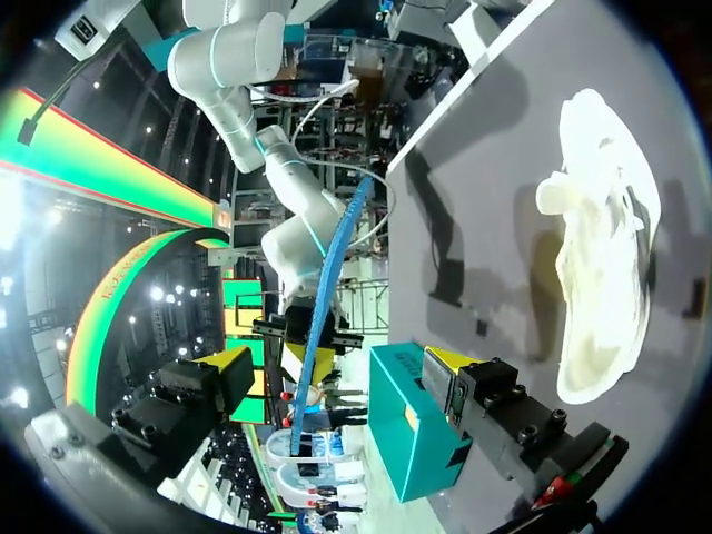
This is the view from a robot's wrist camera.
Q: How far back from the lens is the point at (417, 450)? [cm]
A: Close to 31.2 centimetres.
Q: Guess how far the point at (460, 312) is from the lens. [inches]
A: Depth: 17.8 inches.
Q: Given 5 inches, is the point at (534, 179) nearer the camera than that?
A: no
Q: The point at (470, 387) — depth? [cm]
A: 6.2 centimetres or so.
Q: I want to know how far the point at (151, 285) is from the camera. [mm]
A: It's roughly 3713 millimetres from the lens.
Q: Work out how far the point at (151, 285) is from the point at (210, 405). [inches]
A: That's roughly 217.9 inches.
